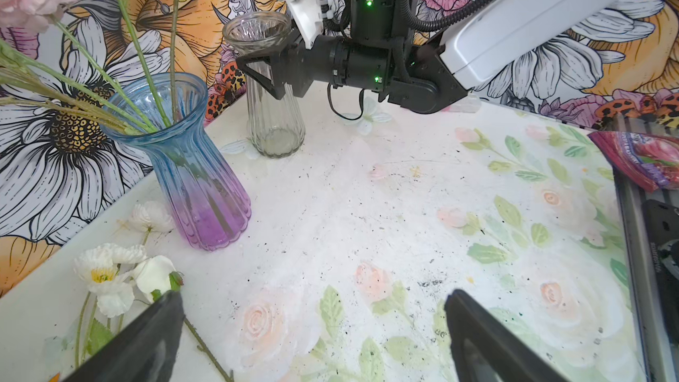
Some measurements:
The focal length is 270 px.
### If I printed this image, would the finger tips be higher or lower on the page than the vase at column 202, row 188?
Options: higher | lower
lower

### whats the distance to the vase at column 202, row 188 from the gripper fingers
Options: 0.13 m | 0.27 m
0.27 m

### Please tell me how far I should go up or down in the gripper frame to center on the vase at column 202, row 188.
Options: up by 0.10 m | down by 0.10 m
down by 0.10 m

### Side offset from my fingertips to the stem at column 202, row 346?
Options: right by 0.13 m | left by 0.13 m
left by 0.13 m

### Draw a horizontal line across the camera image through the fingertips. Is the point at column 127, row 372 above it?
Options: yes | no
no

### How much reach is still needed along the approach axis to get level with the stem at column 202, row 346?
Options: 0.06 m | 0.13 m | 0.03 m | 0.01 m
0.13 m

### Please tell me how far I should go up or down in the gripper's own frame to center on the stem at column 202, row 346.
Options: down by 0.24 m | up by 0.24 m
down by 0.24 m

